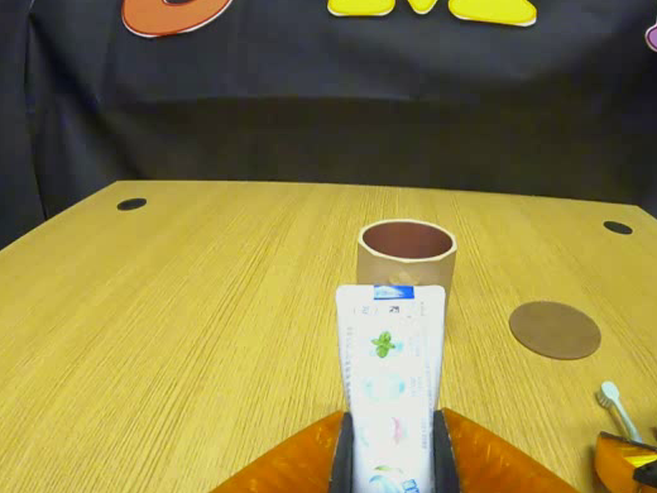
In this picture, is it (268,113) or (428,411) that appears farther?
(268,113)

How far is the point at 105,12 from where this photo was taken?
0.591 metres

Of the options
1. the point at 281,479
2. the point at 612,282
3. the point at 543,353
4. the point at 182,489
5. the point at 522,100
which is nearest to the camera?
the point at 281,479

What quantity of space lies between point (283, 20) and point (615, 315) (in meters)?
0.691

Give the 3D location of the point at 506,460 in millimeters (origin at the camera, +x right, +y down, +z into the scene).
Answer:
(50, 73, 96)

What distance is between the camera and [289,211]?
59.2cm

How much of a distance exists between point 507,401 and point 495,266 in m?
0.215

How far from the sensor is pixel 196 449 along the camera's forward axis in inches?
8.64

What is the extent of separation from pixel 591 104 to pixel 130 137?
0.873 meters

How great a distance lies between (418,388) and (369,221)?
0.438 meters

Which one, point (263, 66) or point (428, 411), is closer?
point (428, 411)

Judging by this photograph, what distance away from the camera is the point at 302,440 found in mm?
125

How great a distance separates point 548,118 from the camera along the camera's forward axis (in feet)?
1.970

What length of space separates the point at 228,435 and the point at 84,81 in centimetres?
79.9

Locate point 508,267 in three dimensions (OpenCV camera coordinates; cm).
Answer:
(20.2, 2.7, 42.2)

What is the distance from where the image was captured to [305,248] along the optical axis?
1.588 feet

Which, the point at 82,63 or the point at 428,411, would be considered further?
the point at 82,63

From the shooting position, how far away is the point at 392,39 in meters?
0.582

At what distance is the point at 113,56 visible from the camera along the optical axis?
25.09 inches

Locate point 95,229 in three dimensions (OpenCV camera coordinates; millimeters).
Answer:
(-356, -30, 540)

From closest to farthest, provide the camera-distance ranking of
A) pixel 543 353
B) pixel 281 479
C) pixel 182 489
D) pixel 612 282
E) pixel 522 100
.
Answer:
pixel 281 479
pixel 182 489
pixel 543 353
pixel 612 282
pixel 522 100

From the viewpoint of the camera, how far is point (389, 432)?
0.398 ft

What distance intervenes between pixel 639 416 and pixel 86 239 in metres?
0.669
